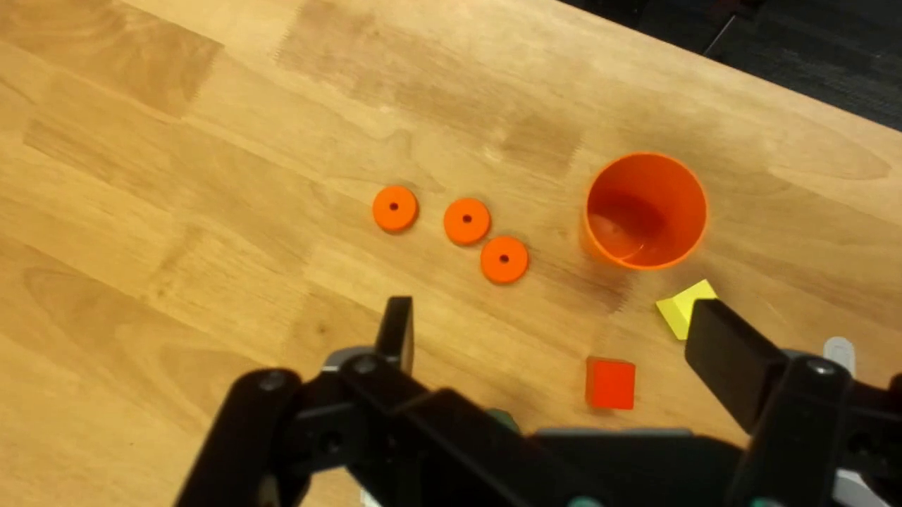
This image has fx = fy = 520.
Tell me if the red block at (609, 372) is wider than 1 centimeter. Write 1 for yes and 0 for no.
1
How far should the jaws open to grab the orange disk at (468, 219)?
Approx. 3.7 centimeters
